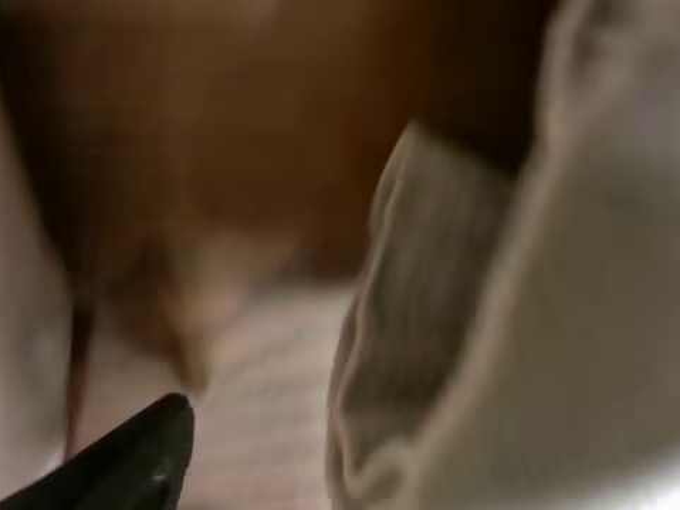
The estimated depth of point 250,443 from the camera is 4 inches.
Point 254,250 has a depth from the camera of 4 inches.
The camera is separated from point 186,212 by 4 inches.
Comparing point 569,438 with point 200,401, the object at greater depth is point 200,401.
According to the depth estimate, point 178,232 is 4 inches from the camera.
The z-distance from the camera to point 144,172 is 3 inches.
